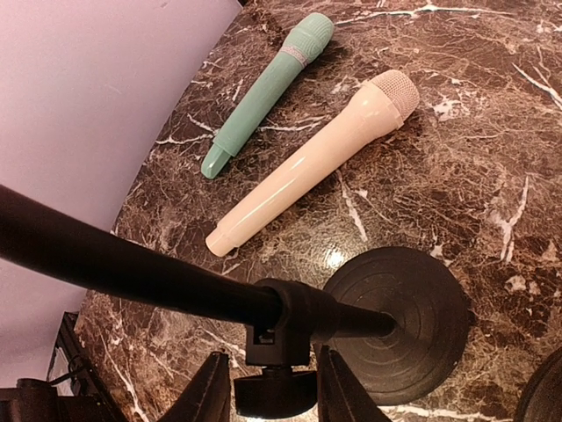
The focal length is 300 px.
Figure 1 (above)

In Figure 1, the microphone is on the right.
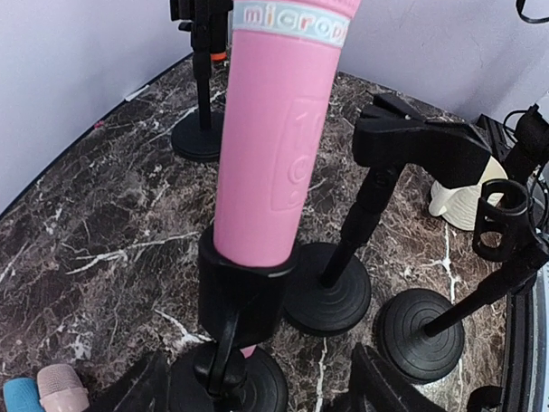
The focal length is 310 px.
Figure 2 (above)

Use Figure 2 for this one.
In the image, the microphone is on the left.
